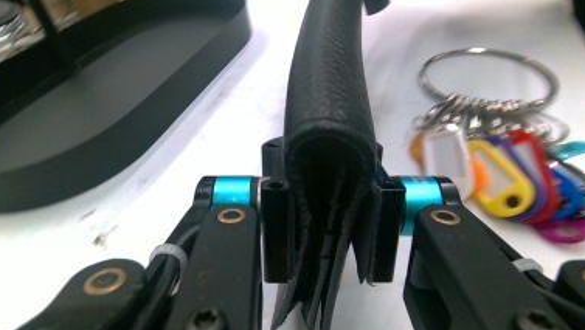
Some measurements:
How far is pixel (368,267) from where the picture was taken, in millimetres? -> 86 mm
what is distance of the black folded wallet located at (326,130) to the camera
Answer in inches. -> 2.9 in
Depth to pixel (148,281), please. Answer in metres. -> 0.061 m
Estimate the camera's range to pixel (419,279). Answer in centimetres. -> 7.8 cm
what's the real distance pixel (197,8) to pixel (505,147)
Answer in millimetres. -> 340 mm
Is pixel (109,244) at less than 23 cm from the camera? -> Yes
